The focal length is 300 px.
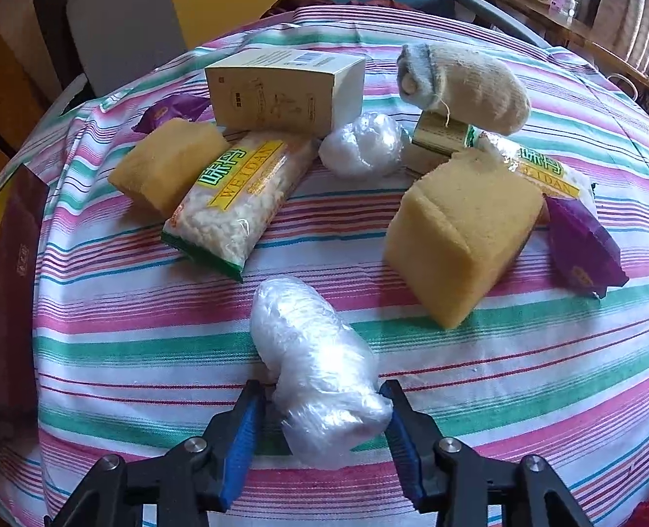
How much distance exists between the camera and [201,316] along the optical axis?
0.468ft

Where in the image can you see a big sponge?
(460, 238)

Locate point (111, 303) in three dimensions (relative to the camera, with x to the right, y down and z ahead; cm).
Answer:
(-13.2, 2.0, 15.1)

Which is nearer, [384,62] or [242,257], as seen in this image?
[242,257]

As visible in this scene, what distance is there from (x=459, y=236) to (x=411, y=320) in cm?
5.6

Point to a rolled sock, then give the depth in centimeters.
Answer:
[466, 86], 12.7 centimeters

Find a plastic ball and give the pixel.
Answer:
[362,147]

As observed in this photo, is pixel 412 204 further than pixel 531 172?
No

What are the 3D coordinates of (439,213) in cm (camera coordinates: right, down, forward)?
(3.9, -1.8, 9.6)

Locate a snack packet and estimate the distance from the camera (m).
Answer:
[235,193], 0.145 m

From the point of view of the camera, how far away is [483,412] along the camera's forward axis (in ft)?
0.357

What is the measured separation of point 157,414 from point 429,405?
130mm

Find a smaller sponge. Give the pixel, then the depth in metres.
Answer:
(166,164), 0.152 metres

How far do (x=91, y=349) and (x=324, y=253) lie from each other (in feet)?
0.500

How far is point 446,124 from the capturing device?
0.155m

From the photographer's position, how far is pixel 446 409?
0.112m

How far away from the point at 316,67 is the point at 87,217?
0.206 meters

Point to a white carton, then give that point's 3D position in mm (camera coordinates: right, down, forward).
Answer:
(278,91), at (-27, -107, 164)

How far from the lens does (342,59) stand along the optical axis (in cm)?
16.3

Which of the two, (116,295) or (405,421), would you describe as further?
(116,295)

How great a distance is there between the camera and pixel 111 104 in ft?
0.943

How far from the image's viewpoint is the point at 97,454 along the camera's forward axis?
0.345 feet

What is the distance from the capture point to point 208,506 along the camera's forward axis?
2.07 inches
